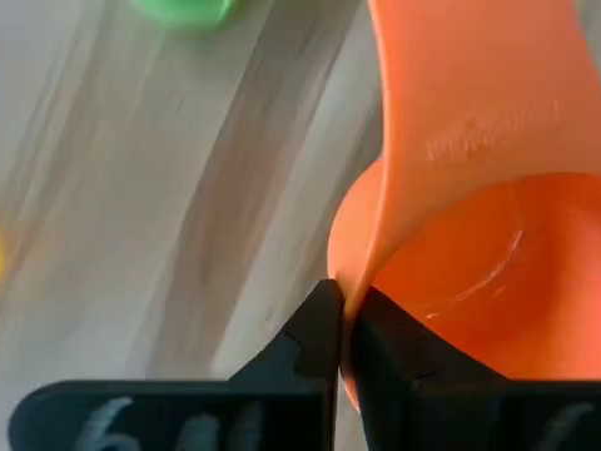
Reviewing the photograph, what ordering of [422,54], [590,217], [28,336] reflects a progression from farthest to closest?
[28,336]
[590,217]
[422,54]

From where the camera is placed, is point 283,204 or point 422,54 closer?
point 422,54

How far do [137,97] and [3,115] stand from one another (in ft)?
0.211

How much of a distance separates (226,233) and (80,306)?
84 mm

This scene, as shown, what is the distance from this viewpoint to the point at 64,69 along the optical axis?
206mm

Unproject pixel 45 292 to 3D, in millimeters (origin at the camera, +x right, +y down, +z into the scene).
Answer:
(-131, 34, 209)

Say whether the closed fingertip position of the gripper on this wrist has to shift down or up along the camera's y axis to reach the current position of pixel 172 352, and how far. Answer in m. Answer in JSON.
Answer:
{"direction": "down", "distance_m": 0.049}

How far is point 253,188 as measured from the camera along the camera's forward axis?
22.5 centimetres

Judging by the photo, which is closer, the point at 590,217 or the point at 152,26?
the point at 590,217

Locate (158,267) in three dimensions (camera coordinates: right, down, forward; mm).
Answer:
(-76, 22, 218)

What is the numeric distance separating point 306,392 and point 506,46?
0.072 metres

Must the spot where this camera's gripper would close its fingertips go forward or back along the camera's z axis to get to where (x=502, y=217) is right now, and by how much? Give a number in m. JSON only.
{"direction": "forward", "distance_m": 0.021}

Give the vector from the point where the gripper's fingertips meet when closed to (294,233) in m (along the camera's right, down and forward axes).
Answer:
(-0.015, -0.015, 0.121)

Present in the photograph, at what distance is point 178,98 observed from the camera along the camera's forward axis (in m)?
0.216

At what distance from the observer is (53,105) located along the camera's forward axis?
0.206m

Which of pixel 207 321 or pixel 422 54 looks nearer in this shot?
pixel 422 54

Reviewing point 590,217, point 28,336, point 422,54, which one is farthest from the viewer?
point 28,336

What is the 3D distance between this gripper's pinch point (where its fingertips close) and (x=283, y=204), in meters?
0.125

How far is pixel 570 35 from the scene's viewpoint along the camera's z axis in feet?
0.247

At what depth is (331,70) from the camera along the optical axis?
0.754ft

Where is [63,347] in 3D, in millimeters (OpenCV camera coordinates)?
(-124, 64, 212)

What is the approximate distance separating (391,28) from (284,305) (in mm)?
180

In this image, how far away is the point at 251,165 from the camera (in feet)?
0.736

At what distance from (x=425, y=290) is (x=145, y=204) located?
151 millimetres

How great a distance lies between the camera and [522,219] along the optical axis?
129 millimetres

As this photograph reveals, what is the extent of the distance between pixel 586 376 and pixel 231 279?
0.166 metres

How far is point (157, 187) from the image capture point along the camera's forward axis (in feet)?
0.710
